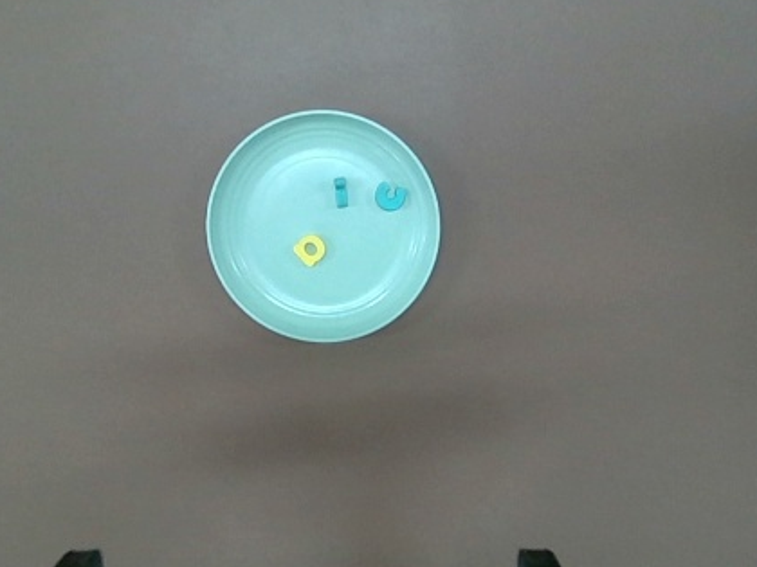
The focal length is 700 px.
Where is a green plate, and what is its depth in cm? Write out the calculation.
Location: (276, 198)
Edges: (206, 225), (438, 225)
Span in the image = 438 - 206 = 232 px
Physical span: about 19.7 cm
Distance = focal length * physical span / span in the image = 700 * 19.7 / 232 = 59.4 cm
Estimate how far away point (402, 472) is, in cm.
66.9
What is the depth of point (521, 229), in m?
0.622
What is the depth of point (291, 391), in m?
0.650
